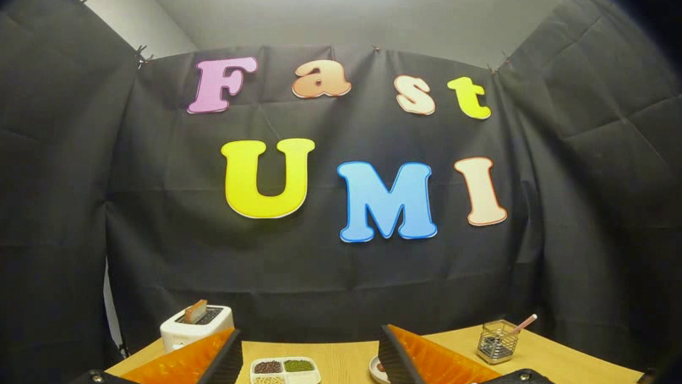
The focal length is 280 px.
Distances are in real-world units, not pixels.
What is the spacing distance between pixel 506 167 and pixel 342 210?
723 millimetres

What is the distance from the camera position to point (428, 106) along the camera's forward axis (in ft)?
3.400

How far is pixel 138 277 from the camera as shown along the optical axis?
2.259 feet

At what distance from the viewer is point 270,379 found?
0.440 meters

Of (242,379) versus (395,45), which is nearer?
(242,379)

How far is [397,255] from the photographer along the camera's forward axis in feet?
2.816

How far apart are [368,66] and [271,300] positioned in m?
1.077

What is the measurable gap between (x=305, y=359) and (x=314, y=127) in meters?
0.815

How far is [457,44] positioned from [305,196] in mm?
1765

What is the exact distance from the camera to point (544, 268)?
2.745ft

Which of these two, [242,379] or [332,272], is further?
[332,272]

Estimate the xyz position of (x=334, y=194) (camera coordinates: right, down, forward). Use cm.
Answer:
(-2.1, 0.7, 88.0)

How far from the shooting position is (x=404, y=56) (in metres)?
1.114

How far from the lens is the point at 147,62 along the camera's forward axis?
909mm

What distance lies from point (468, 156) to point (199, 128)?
3.269 ft

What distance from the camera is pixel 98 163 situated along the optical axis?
0.694m

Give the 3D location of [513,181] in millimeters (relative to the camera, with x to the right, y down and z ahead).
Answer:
(714, -72, 988)

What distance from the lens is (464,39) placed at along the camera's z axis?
5.160ft

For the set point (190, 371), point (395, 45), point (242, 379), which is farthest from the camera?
point (395, 45)

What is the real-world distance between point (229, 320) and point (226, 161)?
0.568 meters

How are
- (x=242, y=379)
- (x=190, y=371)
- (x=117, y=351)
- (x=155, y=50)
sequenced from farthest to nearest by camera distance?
(x=155, y=50)
(x=117, y=351)
(x=242, y=379)
(x=190, y=371)

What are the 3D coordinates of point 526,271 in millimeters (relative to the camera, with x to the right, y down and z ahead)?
(744, 323, 874)
